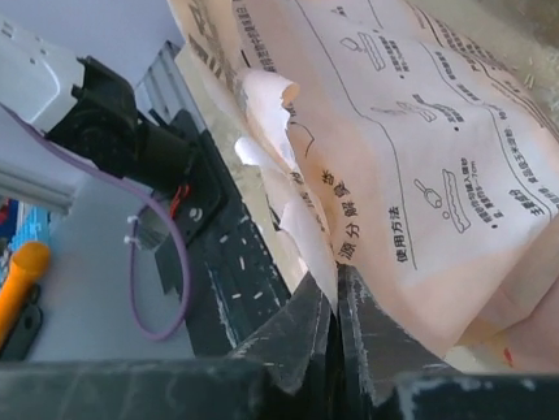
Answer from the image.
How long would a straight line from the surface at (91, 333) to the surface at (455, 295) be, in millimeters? Approx. 553 mm
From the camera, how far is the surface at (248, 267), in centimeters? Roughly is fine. Approx. 44 cm
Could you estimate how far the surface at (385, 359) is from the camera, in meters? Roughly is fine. Approx. 0.08 m
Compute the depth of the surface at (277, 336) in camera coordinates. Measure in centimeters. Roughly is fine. Approx. 9 cm
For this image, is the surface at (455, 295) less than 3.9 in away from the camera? No
